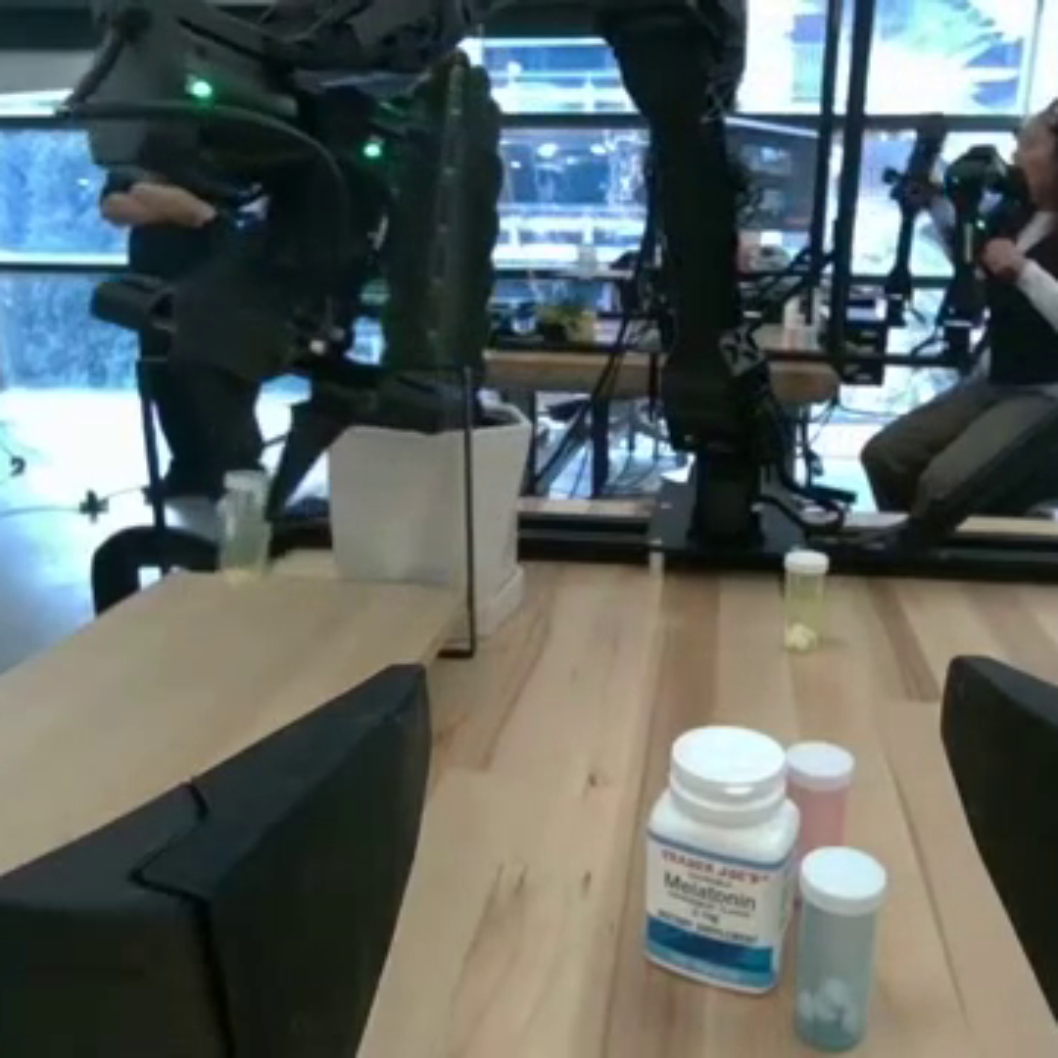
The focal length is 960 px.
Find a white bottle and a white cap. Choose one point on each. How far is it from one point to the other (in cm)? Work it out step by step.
White bottle: pixel (724, 818), depth ≈ 31.2 cm
White cap: pixel (841, 877), depth ≈ 29.7 cm
Offset across the image ≈ 3.8 cm
Depth offset = 31.2 - 29.7 = 1.5 cm
Straight-line distance = √(offset across the image² + depth offset²) = √(3.8² + 1.5²) = 4.1 cm
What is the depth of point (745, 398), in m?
0.715
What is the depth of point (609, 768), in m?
0.476
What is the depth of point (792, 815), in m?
0.323
